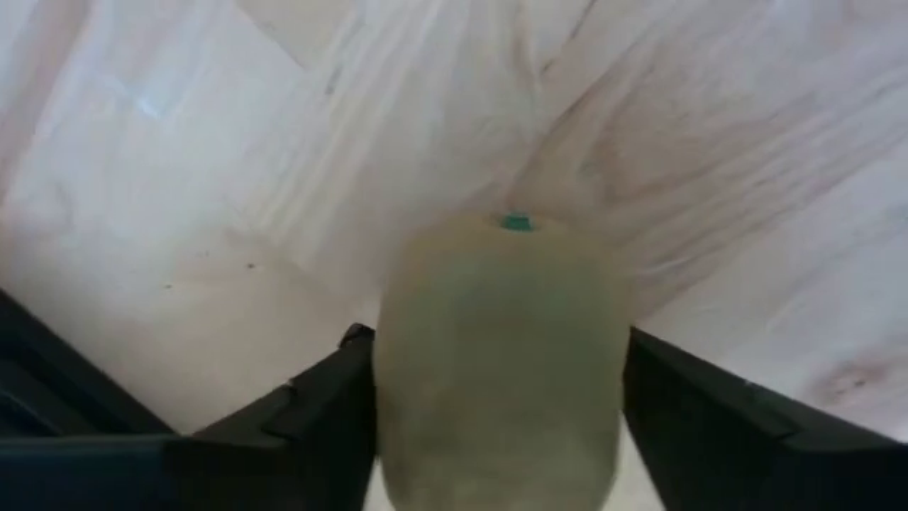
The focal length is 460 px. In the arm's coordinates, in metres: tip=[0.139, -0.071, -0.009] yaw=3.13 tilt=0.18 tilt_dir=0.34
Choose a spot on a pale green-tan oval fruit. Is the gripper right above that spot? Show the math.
Pale green-tan oval fruit: at (495, 354)
Going straight down, the gripper lands at: (500, 340)
Error right in the picture ≈ 0.001 m
Error up in the picture ≈ 0.016 m (as if seen from straight overhead; perspective puts the point's pixel below the landing spot)
Picture right, in the arm's axes = (cos(yaw), sin(yaw)) = (cos(3.13), sin(3.13)) = (-1.000, 0.012)
Picture up, in the arm's axes = (-sin(yaw), cos(yaw)) = (-0.012, -1.000)
Move = error right × picture right + error up × picture up = 0.001 × (-1.000, 0.012) + 0.016 × (-0.012, -1.000) = (-0.001, -0.016) m
Target = tip + move = (0.139, -0.071) + (-0.001, -0.016) = (0.138, -0.087) m
Distance to move = √((-0.001)² + (-0.016)²) = 0.016 m
Lined up (within 0.02 m)? 0.016 < 0.02, so yes
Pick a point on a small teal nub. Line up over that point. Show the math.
Small teal nub: at (517, 222)
Going straight down, the gripper lands at: (500, 340)
Error right in the picture ≈ 0.003 m
Error up in the picture ≈ 0.034 m
Picture right, in the arm's axes = (cos(yaw), sin(yaw)) = (cos(3.13), sin(3.13)) = (-1.000, 0.012)
Picture up, in the arm's axes = (-sin(yaw), cos(yaw)) = (-0.012, -1.000)
Move = error right × picture right + error up × picture up = 0.003 × (-1.000, 0.012) + 0.034 × (-0.012, -1.000) = (-0.003, -0.034) m
Target = tip + move = (0.139, -0.071) + (-0.003, -0.034) = (0.136, -0.105) m
Distance to move = √((-0.003)² + (-0.034)²) = 0.034 m
Lined up before moving (within 0.02 m)? 0.034 ≥ 0.02, so no
